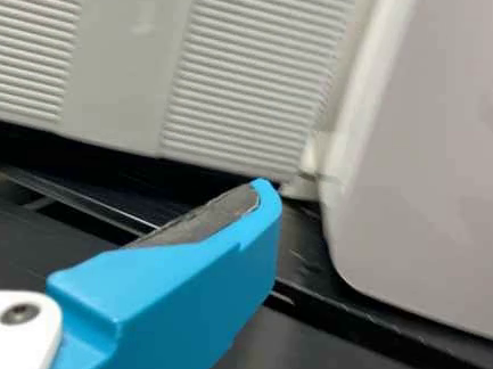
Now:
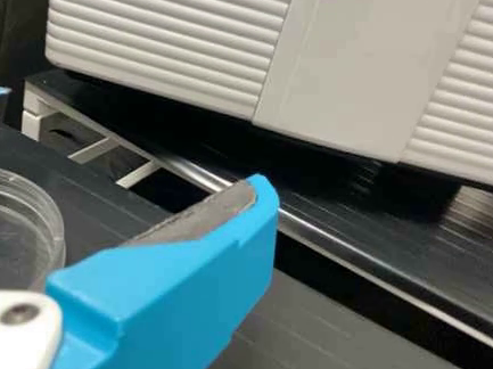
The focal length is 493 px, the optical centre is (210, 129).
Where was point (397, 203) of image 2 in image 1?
[168, 191]
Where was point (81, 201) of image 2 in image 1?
out of view
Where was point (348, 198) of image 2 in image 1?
[132, 187]
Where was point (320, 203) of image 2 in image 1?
[108, 188]
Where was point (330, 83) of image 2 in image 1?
[105, 104]
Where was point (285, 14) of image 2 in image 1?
[69, 60]
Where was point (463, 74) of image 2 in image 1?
[181, 94]
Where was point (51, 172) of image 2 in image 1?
out of view
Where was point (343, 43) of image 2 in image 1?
[107, 77]
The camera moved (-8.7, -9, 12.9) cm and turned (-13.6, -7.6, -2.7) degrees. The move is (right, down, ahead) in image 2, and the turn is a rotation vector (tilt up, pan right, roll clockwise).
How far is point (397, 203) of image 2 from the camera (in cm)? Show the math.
Match in image 1: (168, 191)
Lens distortion: small
Without the rotation = (168, 191) rotated by (13.6, 7.6, 2.7) degrees = (234, 73)
Disparity in x = 234 - 397 = -163 px
Pixels from centre = 234 - 210 = 24 px
Depth = (focal length * move right - pixels from centre * move ahead) / disparity = (493 * (-8.7) - 24 * 12.9) / (-163) = (-4289.1 - 309.6) / (-163) = -4598.7 / (-163) = 28.2 cm
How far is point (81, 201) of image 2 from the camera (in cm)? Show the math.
Match in image 1: out of view, so can't triangulate
Estimated depth ≈ 23.2 cm
